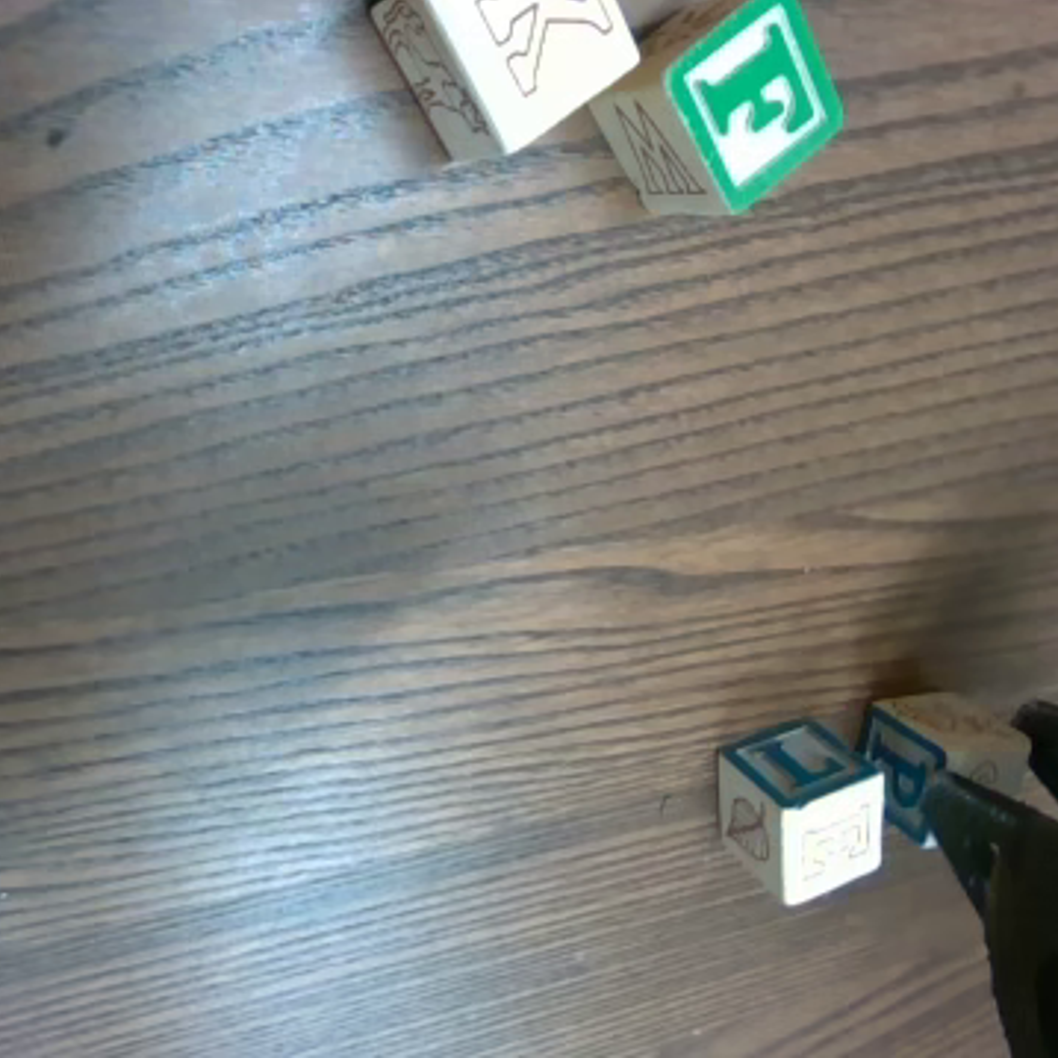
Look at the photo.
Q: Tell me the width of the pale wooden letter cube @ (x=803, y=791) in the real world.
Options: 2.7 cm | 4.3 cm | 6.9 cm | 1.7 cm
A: 4.3 cm
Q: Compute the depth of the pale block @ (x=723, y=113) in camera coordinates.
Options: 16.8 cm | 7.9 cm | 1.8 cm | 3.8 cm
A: 16.8 cm
